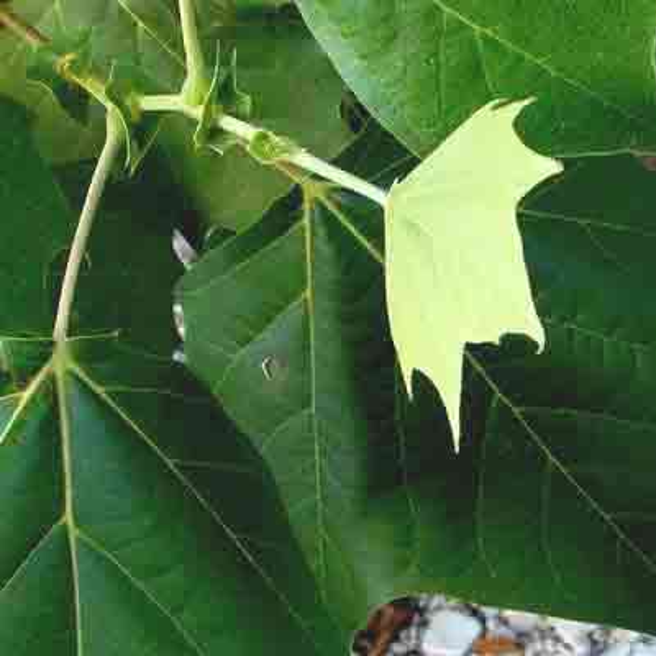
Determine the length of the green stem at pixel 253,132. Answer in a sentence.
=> The maximum extent of the green stem at pixel 253,132 is roughly 0.055 m.
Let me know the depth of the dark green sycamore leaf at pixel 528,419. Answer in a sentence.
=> The dark green sycamore leaf at pixel 528,419 appears at a camera distance of 0.436 m.
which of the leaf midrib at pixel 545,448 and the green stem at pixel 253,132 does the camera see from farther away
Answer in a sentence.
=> Measured from the camera, the farther of the leaf midrib at pixel 545,448 and the green stem at pixel 253,132 is the leaf midrib.
